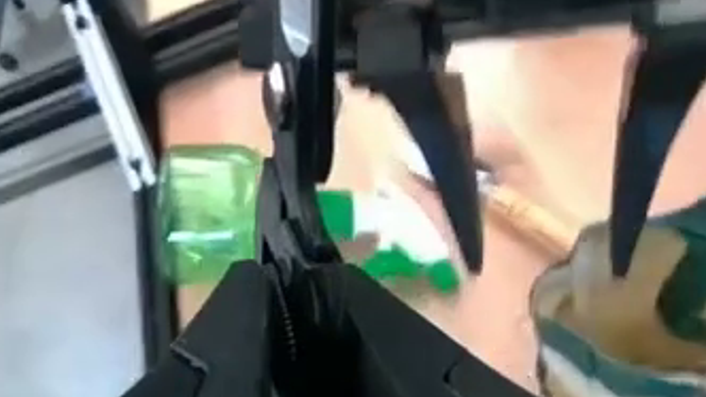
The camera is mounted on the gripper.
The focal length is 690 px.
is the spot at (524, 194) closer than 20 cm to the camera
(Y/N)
N.
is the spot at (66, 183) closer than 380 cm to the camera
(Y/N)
Y.
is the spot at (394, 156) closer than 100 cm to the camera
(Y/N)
Y.
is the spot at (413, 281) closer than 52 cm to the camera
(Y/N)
Y.
